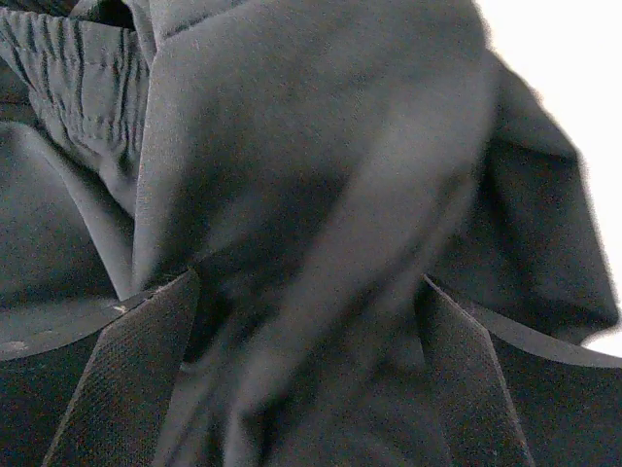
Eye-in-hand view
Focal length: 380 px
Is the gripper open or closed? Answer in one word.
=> Open
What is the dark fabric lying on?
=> A white surface
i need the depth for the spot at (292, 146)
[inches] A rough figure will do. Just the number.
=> 5
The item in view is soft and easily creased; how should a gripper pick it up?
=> Pinch a fold and lift gently
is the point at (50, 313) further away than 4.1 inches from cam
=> Yes.
